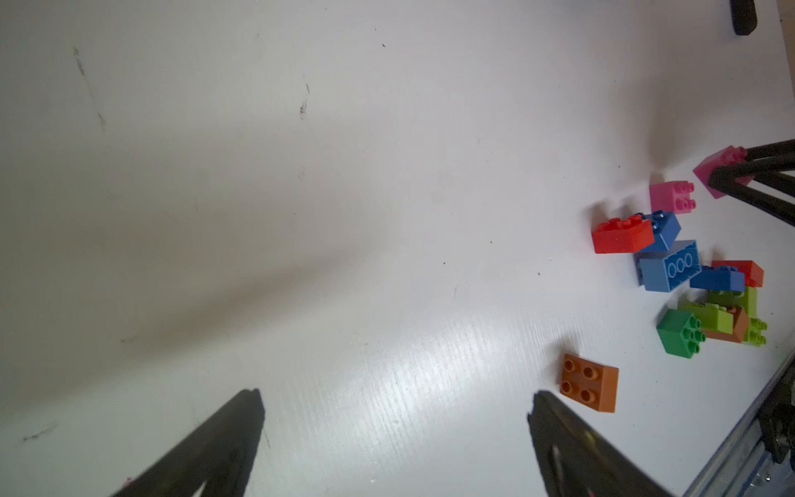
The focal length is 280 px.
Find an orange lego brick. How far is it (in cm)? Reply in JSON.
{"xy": [589, 385], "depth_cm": 22.1}
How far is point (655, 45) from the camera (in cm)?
30.8
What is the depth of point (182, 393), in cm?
13.6
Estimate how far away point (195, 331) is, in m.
0.139
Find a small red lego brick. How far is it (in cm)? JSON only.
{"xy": [619, 237], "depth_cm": 23.6}
